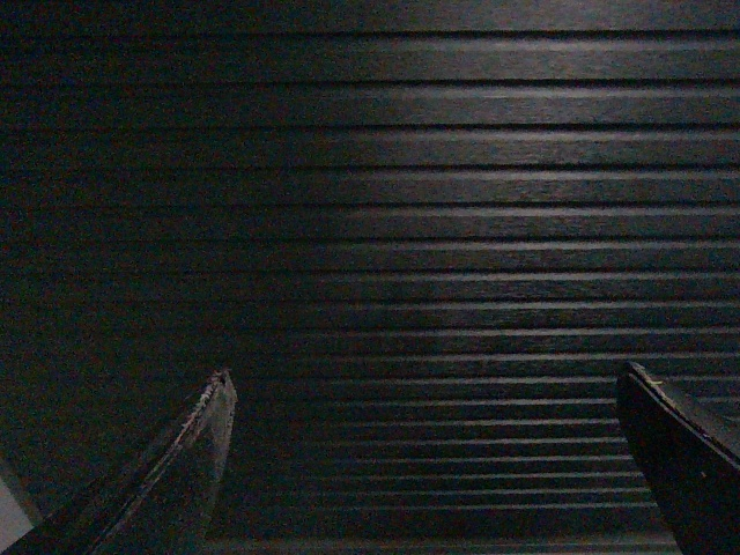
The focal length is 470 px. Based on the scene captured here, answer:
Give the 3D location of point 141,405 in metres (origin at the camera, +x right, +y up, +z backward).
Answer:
(-0.174, -0.086, -0.337)

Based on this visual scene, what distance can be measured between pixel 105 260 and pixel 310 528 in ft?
0.942

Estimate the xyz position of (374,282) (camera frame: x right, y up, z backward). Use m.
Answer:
(-0.004, 0.003, -0.296)

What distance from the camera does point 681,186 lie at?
0.877 ft

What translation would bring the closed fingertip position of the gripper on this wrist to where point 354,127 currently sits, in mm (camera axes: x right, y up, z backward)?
(-23, 110, -152)

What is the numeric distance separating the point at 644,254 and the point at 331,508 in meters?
0.317

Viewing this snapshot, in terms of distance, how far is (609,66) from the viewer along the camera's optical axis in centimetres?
23.9

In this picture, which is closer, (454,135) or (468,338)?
(454,135)

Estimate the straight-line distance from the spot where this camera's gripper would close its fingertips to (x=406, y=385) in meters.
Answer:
0.242

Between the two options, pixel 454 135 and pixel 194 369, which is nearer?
pixel 454 135

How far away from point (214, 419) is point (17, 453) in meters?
0.375

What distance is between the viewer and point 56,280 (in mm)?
290

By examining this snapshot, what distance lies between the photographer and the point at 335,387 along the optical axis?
33.6 centimetres

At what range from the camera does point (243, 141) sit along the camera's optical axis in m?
0.252

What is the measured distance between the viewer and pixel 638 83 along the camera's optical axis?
0.797 feet

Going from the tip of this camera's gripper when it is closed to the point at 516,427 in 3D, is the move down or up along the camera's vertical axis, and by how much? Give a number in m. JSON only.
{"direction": "down", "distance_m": 0.086}

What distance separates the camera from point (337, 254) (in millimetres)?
287

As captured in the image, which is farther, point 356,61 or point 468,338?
point 468,338

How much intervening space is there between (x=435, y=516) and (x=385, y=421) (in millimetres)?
124

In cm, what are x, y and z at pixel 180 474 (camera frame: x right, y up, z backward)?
(-3.3, -3.1, -7.7)

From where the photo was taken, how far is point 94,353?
31.5cm

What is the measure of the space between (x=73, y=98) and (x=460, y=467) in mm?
366

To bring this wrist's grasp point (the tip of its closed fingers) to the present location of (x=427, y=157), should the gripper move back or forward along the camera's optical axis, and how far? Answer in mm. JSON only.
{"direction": "forward", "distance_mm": 158}

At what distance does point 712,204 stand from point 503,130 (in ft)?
0.443

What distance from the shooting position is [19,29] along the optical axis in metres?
0.232
